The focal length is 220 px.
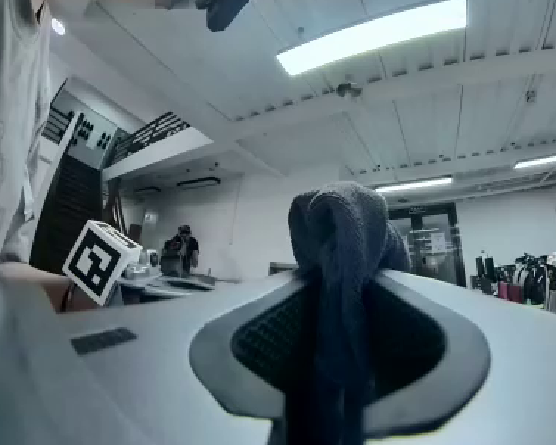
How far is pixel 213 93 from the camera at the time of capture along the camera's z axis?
2333 mm

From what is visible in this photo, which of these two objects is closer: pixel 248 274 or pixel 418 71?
pixel 418 71

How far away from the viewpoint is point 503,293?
146.7 centimetres

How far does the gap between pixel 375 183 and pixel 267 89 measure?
2.484 meters

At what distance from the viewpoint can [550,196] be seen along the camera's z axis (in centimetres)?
261.1

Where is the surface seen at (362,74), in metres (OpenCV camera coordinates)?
(0.730, -1.370, 1.661)

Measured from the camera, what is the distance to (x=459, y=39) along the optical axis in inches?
38.40

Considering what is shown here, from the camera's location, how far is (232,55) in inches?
69.41

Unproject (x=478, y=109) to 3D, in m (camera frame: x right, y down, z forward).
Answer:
(2.269, -1.206, 1.645)

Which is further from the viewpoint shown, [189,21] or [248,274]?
[248,274]

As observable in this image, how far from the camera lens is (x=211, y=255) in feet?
14.215

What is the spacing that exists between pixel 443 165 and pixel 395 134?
4.106 ft

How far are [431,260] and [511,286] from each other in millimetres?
3431

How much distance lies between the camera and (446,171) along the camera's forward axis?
9.386 feet

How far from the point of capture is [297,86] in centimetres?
200.9

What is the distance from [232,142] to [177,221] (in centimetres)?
309.8

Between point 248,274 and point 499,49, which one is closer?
point 499,49

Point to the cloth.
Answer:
(332,277)
